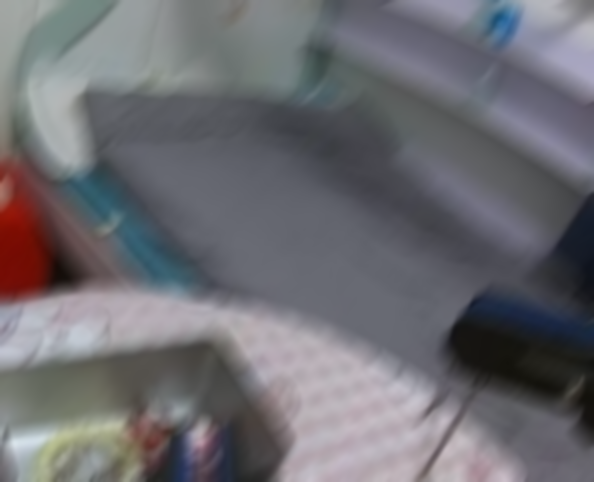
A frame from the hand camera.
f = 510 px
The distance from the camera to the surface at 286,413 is 0.36 m.
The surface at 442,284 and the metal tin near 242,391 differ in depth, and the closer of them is the metal tin near 242,391.
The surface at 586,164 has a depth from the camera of 1.38 m.
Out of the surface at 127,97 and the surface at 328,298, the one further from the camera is the surface at 127,97.
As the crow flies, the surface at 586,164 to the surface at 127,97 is 1.32 m.
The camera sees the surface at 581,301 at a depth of 1.33 m.
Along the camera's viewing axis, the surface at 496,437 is 0.75 m out.
